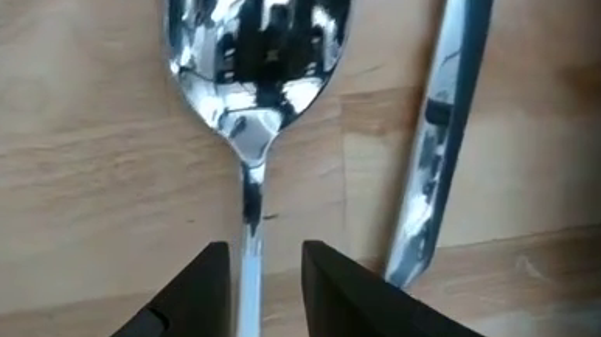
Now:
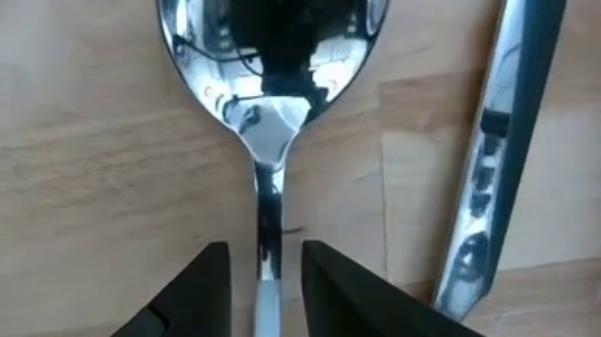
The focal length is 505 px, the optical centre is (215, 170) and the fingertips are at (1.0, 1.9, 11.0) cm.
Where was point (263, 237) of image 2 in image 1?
[247, 222]
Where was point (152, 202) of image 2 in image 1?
[154, 193]
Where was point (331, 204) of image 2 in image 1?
[301, 195]
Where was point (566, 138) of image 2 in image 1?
[487, 140]
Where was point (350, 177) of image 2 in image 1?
[317, 173]
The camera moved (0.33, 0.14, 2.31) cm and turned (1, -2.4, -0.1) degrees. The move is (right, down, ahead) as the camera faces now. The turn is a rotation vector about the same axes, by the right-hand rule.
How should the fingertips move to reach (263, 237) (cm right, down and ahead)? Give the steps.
In image 1: (247, 222)
Lens distortion: small
Corrected for the turn = (247, 222) rotated by (-1, 2.4, 0.1) degrees = (268, 231)
Parallax in y = 231 - 237 = -6 px, too small to triangulate
Depth ≈ 11.0 cm
Right of the camera = (x - centre x) × depth / focal length = (263 - 215) × 11.0 / 505 = 1.0 cm
Down from the camera = (y - centre y) × depth / focal length = (237 - 170) × 11.0 / 505 = 1.5 cm
Offset = (right, down, depth) - fingertips = (1.0, 1.5, 11.0) - (1.0, 1.9, 11.0) = (0.0, -0.4, 0.0) cm
Between the fingers? yes
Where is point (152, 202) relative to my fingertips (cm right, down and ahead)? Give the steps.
In image 1: (154, 193)
Lens distortion: small
Corrected for the turn = (154, 193) rotated by (-1, 2.4, 0.1) degrees = (175, 202)
Parallax in x = 175 - 152 = 23 px
Pixels from centre = 175 - 215 = -40 px
Depth = (focal length × move right - pixels from centre × move ahead) / parallax = (505 × 0.33 - (-40) × 2.31) / 23 = (166.65 - (-92.4)) / 23 = 259.05 / 23 = 11.3 cm
Right of the camera = (x - centre x) × depth / focal length = (152 - 215) × 11.3 / 505 = -1.4 cm
Down from the camera = (y - centre y) × depth / focal length = (202 - 170) × 11.3 / 505 = 0.7 cm
Offset = (right, down, depth) - fingertips = (-1.4, 0.7, 11.3) - (1.0, 1.9, 11.0) = (-2.4, -1.2, 0.3) cm
Between the fingers? maybe
